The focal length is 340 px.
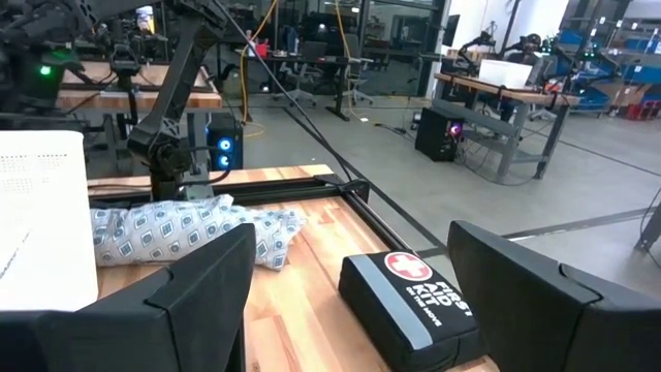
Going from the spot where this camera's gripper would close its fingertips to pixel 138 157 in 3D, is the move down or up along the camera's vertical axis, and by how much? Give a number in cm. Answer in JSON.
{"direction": "up", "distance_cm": 6.5}

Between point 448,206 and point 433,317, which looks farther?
point 448,206

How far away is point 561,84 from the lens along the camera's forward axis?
2977mm

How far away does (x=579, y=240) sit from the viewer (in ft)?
8.138

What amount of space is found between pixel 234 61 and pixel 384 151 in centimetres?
264.6

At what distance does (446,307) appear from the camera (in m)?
0.403

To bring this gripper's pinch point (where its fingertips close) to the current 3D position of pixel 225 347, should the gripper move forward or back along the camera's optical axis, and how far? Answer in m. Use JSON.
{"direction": "back", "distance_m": 0.026}

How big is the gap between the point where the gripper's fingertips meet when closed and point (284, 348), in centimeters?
35.3

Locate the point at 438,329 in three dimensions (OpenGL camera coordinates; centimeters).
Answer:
(12.0, -16.1, -37.2)

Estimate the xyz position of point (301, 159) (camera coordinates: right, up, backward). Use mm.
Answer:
(-283, 240, -3285)

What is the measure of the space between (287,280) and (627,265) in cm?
273.9

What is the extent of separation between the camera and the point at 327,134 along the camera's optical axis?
4.183 m

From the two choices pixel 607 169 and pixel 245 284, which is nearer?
pixel 245 284

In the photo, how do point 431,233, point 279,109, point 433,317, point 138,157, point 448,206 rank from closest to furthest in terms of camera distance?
point 433,317, point 138,157, point 431,233, point 448,206, point 279,109

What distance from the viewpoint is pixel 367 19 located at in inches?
194.17

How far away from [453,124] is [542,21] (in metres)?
1.846

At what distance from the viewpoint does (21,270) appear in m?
0.396

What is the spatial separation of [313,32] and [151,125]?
456.2 cm

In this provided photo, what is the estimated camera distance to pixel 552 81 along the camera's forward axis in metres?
3.035

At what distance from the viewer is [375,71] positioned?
5.744 m

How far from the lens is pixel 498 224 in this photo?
2574mm

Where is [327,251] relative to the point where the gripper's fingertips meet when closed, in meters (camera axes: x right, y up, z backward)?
(-0.014, -0.099, -0.479)

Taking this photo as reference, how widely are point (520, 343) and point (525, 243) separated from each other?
268.3 cm

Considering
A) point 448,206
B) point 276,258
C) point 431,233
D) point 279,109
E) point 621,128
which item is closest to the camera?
point 276,258

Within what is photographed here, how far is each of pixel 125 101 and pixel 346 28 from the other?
407.9cm

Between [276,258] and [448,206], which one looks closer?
[276,258]

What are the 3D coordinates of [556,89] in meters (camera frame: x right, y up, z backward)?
(1.982, 0.831, -2.921)
